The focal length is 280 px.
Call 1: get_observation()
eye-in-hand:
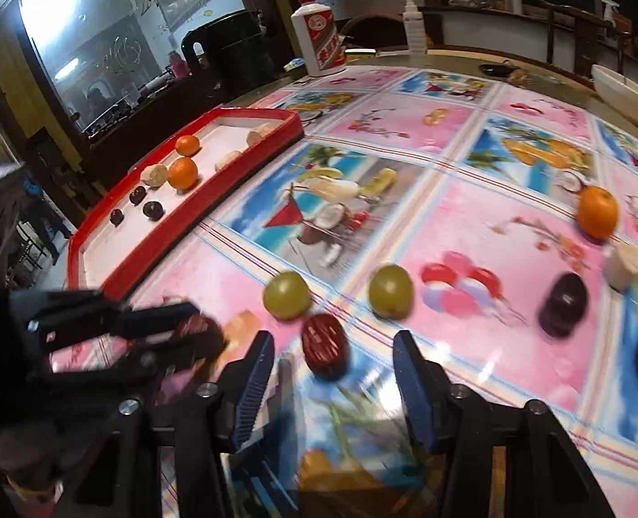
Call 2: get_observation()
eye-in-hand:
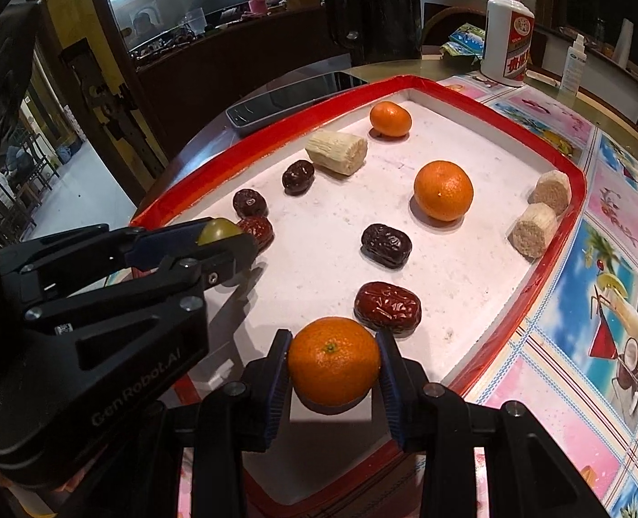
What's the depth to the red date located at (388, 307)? Depth: 0.119 m.
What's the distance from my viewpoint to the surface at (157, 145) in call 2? It's 0.978 m away.
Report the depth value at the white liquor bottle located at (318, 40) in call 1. Around 0.389 m.
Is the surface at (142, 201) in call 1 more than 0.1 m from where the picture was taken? yep
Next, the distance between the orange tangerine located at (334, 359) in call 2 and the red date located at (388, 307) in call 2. 0.040 m
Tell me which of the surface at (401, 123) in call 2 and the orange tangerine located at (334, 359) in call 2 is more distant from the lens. The surface at (401, 123) in call 2.
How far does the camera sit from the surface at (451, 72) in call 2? 0.327 m.
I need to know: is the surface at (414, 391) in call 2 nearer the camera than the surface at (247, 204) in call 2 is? yep
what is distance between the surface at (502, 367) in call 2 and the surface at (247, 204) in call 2 About 0.173 m.
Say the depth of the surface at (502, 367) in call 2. Estimated at 0.111 m.
